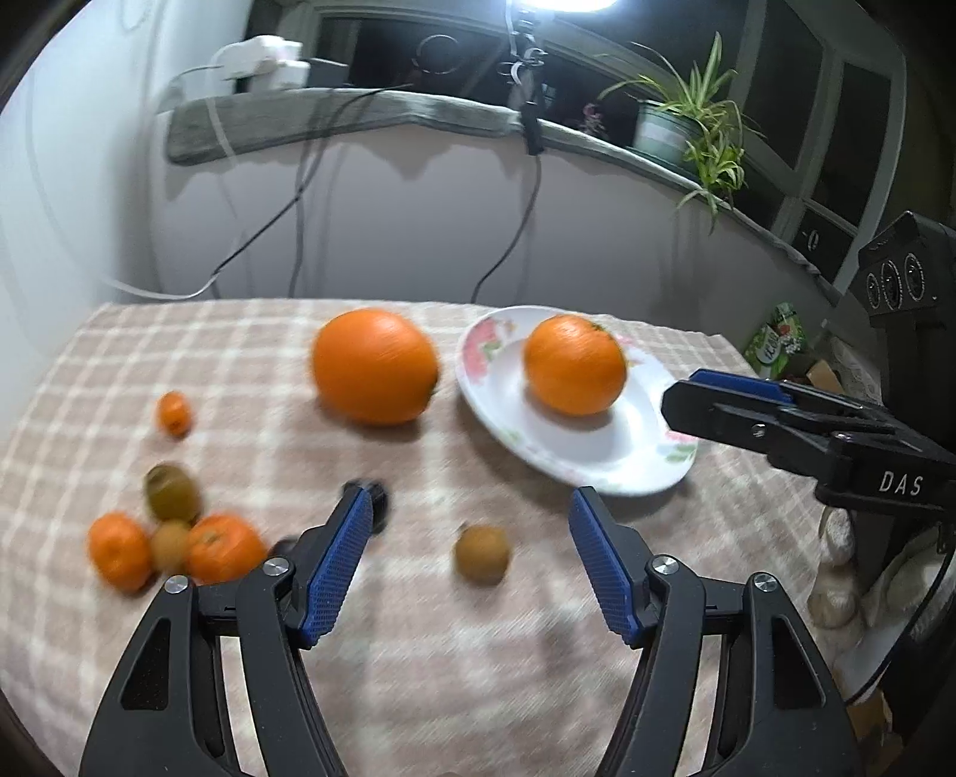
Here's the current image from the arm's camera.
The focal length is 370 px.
From the middle of the image, which direction, left or right, should a sideways sweep go so that it meets the white floral plate @ (634, 461) on its way to the border?
Answer: right
Which way should the potted plant slide to reach the nearer side edge of the photo, right or left?
Answer: right
If the two objects were actually the same size, which would look smaller in the image, the large orange @ (575, 365) or the potted plant?
Answer: the potted plant
Suppose the right side of the image were blacked out. Would the part of the white floral plate @ (634, 461) be hidden?
Answer: yes
Stitching this image onto the left end of a panorama, would the potted plant sit nearer the stitch line than the far edge?
Answer: yes
